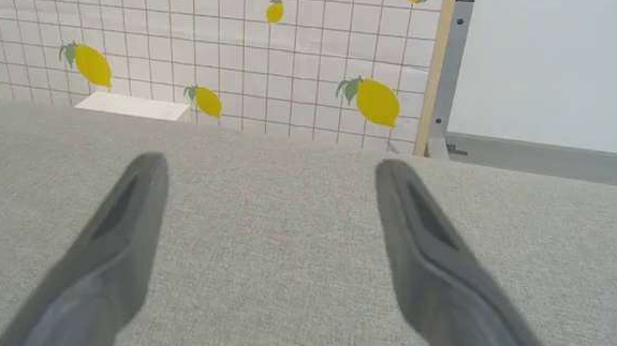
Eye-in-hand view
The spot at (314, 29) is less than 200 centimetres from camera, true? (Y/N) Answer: Y
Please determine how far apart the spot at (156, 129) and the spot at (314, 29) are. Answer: approximately 50.4 centimetres
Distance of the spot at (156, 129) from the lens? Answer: approximately 50.5 centimetres
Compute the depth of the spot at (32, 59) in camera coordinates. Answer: approximately 106.4 centimetres
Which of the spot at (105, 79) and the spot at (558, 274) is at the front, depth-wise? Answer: the spot at (558, 274)
